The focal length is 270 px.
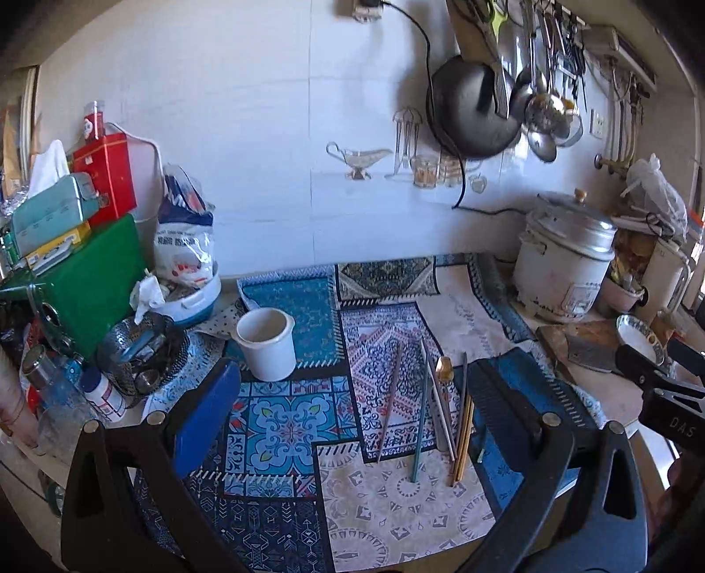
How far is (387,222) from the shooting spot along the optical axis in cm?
59.6

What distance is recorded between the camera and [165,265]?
0.456 m

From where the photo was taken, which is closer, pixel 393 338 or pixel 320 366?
pixel 320 366

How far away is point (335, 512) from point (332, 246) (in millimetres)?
520

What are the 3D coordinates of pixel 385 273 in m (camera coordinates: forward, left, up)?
(0.646, -0.078, 0.024)

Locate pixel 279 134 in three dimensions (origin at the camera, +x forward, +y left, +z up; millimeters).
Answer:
(462, 145, 294)

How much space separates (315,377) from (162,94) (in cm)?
65.5

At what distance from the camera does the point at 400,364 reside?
1.494 ft

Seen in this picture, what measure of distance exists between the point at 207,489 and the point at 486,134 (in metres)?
0.762

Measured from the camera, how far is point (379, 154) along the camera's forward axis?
0.510 meters

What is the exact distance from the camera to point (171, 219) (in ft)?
1.361

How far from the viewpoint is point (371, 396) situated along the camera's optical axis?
40.0 centimetres

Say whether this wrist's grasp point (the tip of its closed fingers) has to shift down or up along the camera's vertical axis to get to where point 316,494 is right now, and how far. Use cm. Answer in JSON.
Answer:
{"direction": "down", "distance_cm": 22.9}

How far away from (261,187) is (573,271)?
688mm

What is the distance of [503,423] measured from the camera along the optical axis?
7.9cm

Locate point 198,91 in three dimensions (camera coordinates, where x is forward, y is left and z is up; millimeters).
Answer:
(376, 314, 388)

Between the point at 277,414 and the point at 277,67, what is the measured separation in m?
0.615

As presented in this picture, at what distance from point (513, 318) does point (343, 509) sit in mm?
535

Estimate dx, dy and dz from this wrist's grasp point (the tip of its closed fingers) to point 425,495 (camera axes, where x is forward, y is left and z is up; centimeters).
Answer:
(12.7, -9.2, -23.4)

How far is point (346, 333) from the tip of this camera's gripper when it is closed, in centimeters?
39.8

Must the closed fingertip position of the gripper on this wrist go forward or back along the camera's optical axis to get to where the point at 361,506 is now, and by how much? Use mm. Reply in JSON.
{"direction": "forward", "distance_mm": 118}

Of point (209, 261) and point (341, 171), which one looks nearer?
point (209, 261)

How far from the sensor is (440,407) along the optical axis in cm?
37.0

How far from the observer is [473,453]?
303mm
